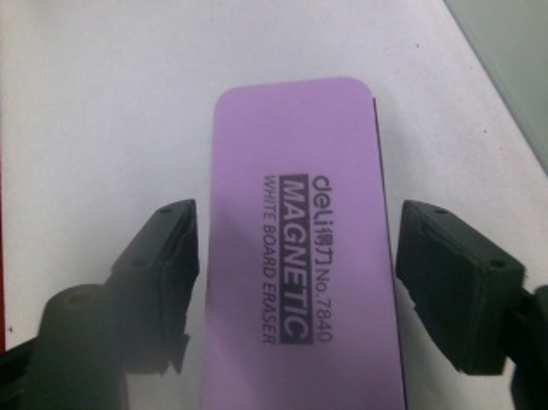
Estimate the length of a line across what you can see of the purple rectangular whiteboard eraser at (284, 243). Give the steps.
True size ~ 4.1 cm
Edges: (211, 243), (388, 243)
Apparent size = 388 - 211 = 177 px
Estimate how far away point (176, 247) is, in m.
0.079
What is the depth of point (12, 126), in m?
0.168
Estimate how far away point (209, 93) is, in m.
0.157
